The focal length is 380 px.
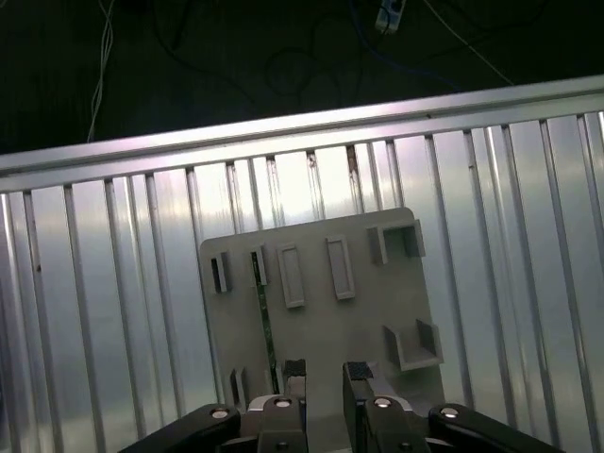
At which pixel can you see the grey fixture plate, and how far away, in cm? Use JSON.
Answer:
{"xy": [321, 322], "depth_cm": 35.2}

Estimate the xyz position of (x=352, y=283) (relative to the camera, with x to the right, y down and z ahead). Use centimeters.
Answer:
(4.8, 4.7, 34.4)

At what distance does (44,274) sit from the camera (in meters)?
0.36

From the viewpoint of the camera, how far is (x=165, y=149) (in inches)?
14.46

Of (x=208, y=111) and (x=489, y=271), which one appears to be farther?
(x=208, y=111)

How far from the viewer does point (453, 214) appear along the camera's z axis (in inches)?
14.52

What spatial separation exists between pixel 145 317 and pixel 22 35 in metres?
1.29

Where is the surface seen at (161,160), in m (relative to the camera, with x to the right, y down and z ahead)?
(-0.135, -0.069, 0.363)

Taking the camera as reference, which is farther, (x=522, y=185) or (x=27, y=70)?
(x=27, y=70)

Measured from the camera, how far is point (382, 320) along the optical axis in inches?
13.92

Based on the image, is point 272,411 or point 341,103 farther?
point 341,103

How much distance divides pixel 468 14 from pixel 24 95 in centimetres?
143.7

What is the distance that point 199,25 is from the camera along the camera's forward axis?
3.842 ft

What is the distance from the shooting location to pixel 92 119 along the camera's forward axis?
115.1cm

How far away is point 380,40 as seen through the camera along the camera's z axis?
3.884 ft

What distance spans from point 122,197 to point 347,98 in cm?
95.2

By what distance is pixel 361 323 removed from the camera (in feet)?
1.16

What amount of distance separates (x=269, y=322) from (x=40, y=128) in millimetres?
1186
